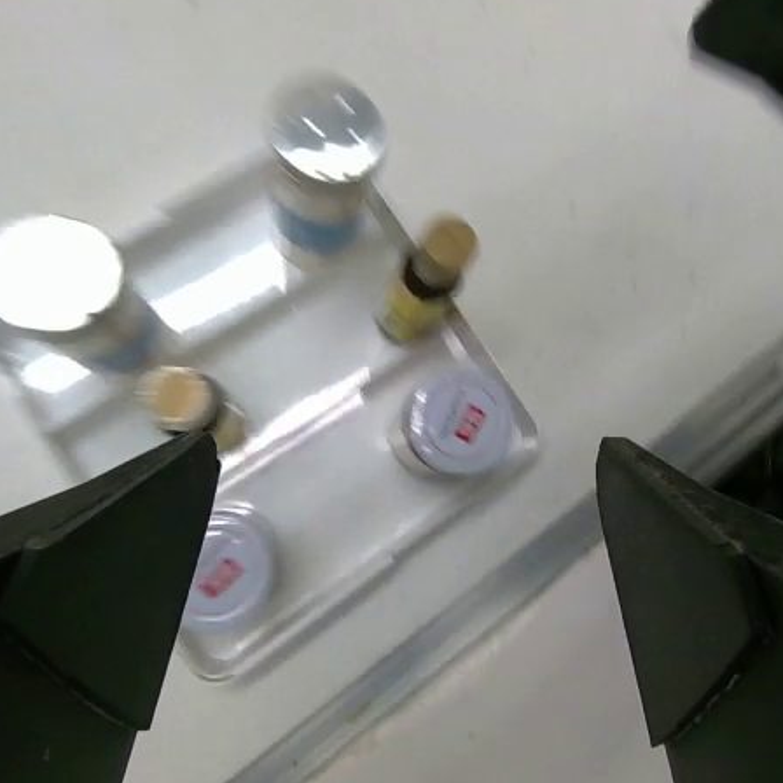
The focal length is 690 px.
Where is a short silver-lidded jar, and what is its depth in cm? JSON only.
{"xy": [325, 135], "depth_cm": 34.6}
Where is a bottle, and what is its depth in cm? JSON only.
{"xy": [418, 296], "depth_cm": 38.8}
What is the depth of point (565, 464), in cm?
50.2
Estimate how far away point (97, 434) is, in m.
0.44
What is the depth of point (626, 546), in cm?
12.7
